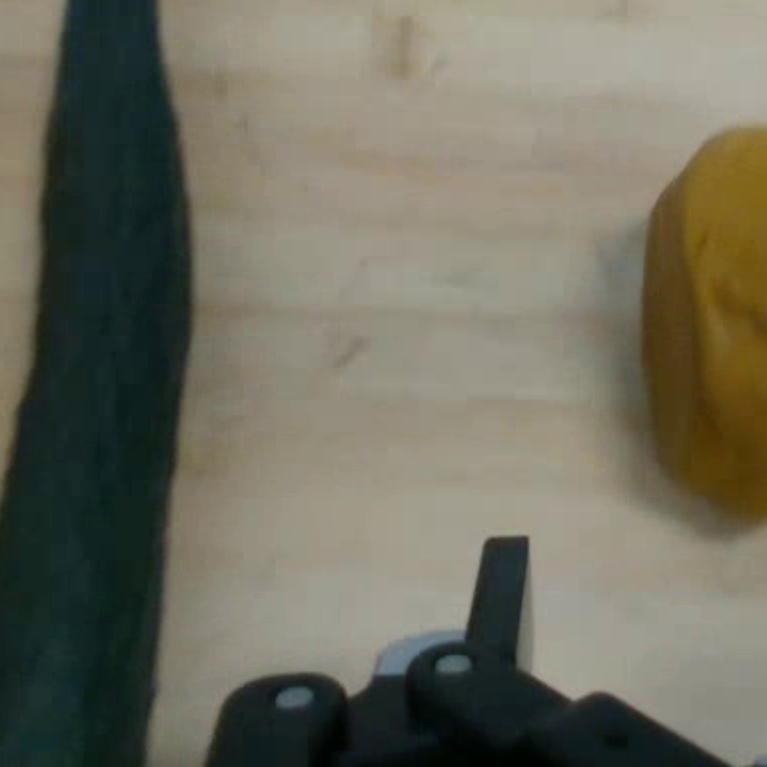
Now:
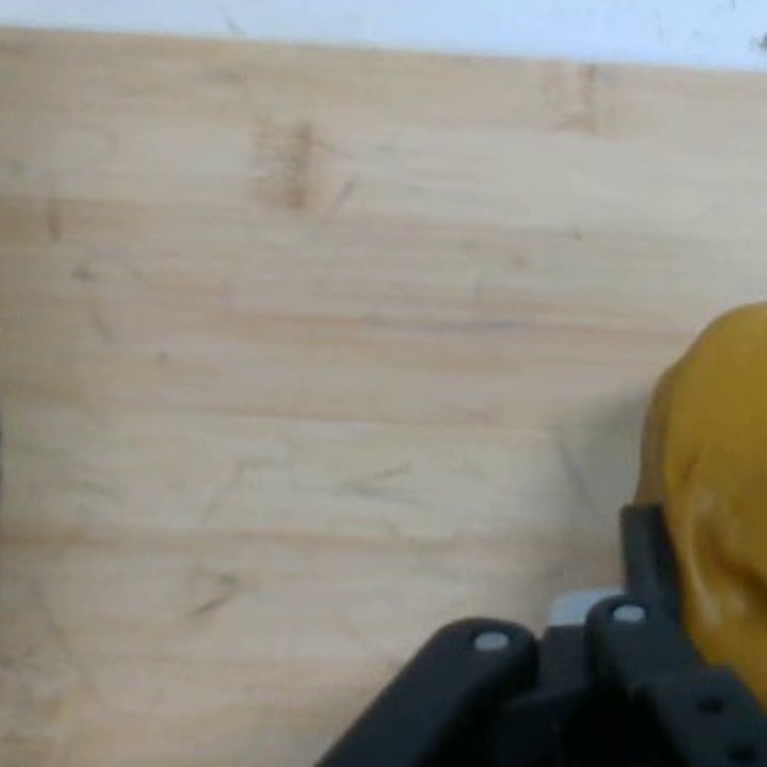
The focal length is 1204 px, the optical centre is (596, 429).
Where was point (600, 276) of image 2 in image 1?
[628, 129]
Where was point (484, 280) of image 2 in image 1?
[541, 132]
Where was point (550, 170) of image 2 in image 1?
[591, 51]
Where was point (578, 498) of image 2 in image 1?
[611, 287]
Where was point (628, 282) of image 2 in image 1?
[649, 134]
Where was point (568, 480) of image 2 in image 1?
[604, 274]
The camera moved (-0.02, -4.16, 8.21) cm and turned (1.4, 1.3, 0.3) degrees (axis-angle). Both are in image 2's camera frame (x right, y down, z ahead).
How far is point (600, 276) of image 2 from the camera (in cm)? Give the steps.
Same point in image 1: (628, 129)
Lens distortion: small
Without the rotation = (628, 129) rotated by (-1.4, -1.3, -0.3) degrees = (599, 160)
Disparity in y = 160 - 276 = -116 px
Pixels from centre = 160 - 429 = -269 px
Depth = (focal length * move down - pixels from centre * move ahead) / disparity = (1204 * (-4.16) - (-269) * 8.21) / (-116) = (-5008.64 - (-2208.49)) / (-116) = -2800.15 / (-116) = 24.1 cm
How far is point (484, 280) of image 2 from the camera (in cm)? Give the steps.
Same point in image 1: (541, 132)
Lens distortion: small
Without the rotation = (541, 132) rotated by (-1.4, -1.3, -0.3) degrees = (513, 163)
Disparity in y = 163 - 280 = -117 px
Pixels from centre = 163 - 429 = -266 px
Depth = (focal length * move down - pixels from centre * move ahead) / disparity = (1204 * (-4.16) - (-266) * 8.21) / (-117) = (-5008.64 - (-2183.86)) / (-117) = -2824.78 / (-117) = 24.1 cm
